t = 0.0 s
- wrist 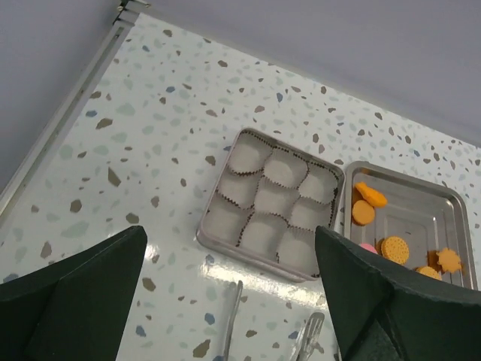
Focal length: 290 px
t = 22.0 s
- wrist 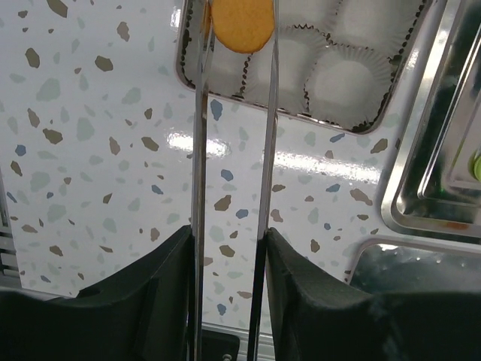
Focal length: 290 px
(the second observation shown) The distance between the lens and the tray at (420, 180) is 31.8 cm.
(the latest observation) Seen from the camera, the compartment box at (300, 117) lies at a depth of 26.9 cm.
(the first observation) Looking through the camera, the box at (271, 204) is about 44.0 cm away.
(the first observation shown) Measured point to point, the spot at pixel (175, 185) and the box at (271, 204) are 14.6 cm apart.
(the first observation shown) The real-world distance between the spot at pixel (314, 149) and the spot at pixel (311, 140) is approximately 1.7 cm.
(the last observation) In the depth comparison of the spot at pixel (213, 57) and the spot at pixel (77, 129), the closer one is the spot at pixel (213, 57).
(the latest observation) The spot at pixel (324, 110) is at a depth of 28.9 cm.
